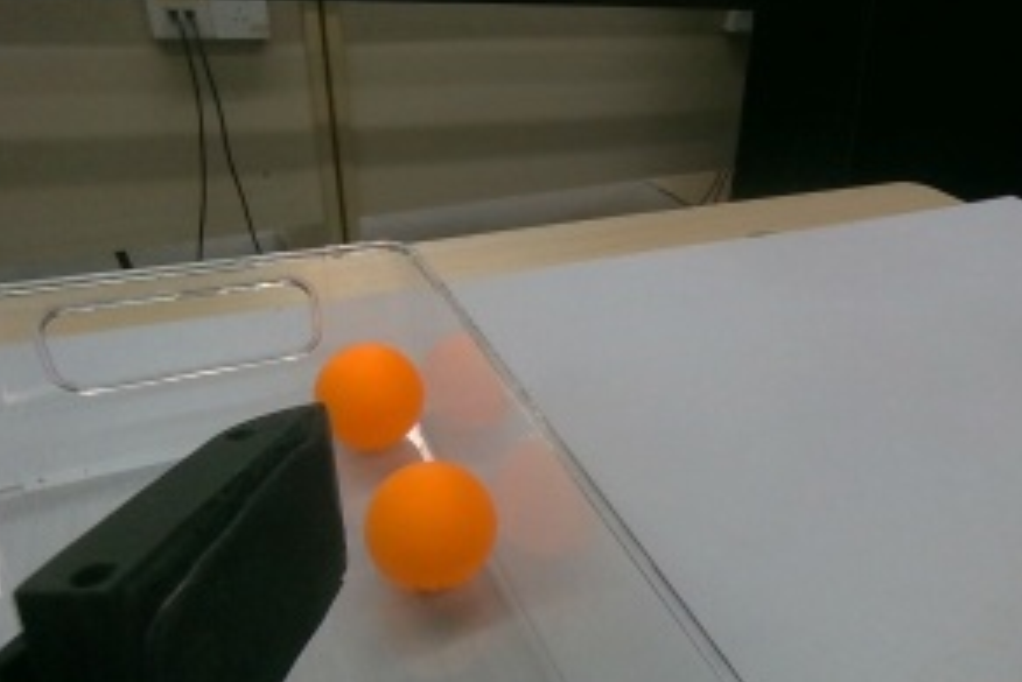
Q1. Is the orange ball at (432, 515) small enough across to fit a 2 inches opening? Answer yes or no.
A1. Yes.

